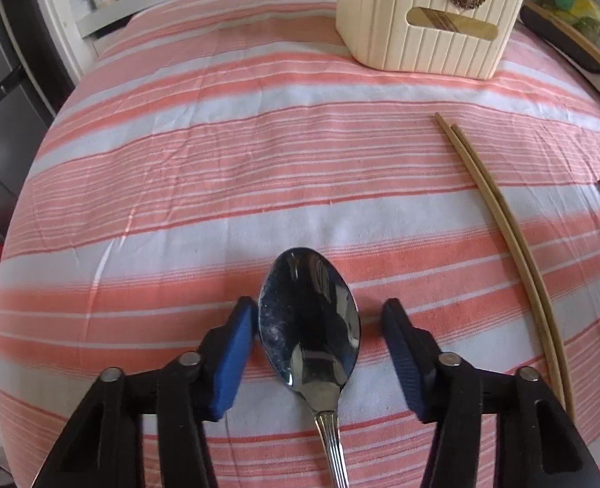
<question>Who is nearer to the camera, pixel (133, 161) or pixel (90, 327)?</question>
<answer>Pixel (90, 327)</answer>
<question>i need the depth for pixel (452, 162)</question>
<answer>Approx. 6.2 inches</answer>
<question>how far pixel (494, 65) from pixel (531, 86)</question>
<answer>Approx. 3.2 inches</answer>
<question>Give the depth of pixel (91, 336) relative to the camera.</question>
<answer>Approx. 4.6 inches</answer>
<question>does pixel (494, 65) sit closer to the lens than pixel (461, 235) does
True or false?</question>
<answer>False</answer>
